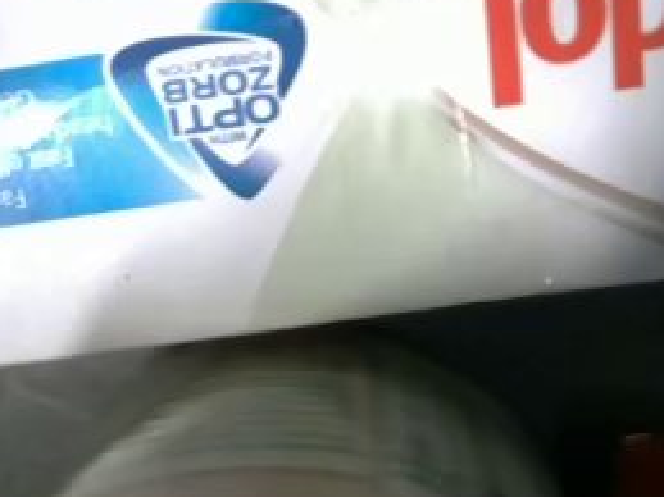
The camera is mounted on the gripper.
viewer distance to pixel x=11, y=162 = 7.8 cm
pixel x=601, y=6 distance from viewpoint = 7.4 cm
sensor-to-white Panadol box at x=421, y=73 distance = 7.6 cm
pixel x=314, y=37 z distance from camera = 7.6 cm
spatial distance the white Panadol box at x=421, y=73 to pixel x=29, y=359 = 4.8 cm
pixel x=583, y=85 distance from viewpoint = 7.5 cm
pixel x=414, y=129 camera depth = 7.7 cm
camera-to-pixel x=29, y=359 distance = 8.3 cm
